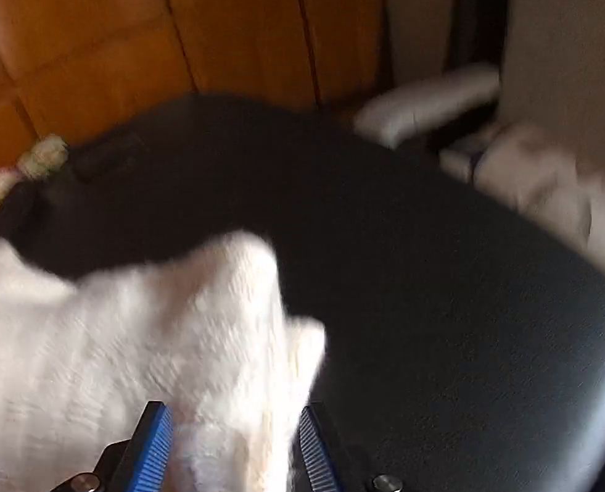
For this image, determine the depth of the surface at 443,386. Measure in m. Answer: Approx. 0.199 meters
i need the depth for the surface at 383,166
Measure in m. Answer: Approx. 0.388 meters
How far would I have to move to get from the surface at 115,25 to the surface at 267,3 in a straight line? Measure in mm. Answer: Approx. 390 millimeters
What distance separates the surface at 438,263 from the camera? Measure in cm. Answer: Approx. 27.6 centimeters
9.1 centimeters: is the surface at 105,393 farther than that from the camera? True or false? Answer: True
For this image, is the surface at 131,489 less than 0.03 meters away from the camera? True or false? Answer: False
